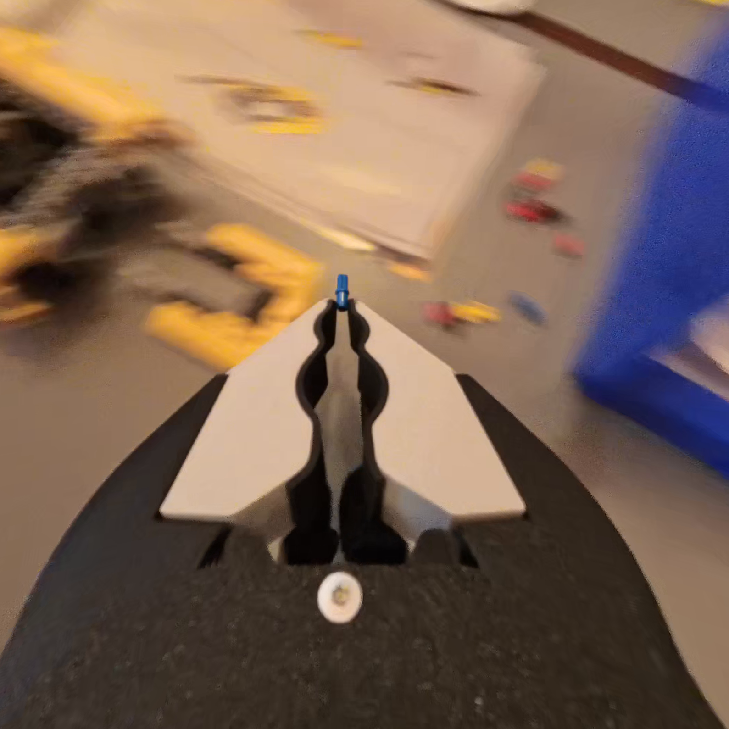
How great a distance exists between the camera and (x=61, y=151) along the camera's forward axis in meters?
0.17

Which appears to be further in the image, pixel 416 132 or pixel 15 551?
pixel 416 132

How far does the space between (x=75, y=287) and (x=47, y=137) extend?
74 mm

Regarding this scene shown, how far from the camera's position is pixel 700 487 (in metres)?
0.19

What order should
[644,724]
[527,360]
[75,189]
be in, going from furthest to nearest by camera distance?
[527,360], [75,189], [644,724]

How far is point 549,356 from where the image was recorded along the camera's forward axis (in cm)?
19.9

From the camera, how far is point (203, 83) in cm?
21.2

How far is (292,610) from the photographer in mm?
50

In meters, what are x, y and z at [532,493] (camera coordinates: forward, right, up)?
(0.070, 0.030, -0.023)

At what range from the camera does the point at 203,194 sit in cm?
20.2

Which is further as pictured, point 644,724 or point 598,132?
point 598,132

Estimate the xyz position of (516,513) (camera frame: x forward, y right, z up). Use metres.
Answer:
(0.067, 0.026, -0.025)

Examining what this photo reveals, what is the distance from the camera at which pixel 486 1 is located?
25.3 cm

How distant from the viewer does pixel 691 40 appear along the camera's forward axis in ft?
0.87

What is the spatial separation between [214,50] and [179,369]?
0.20 meters

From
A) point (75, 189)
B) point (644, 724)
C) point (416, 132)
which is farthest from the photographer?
point (416, 132)

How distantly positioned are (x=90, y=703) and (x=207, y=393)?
0.06 m

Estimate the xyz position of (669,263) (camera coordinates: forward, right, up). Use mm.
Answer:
(148, 119, 40)

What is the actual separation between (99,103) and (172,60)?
89mm

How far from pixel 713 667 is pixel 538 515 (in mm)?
188

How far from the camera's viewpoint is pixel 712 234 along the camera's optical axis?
128 mm

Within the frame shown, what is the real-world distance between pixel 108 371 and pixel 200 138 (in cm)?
14.3

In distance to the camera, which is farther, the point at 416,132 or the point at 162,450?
the point at 416,132
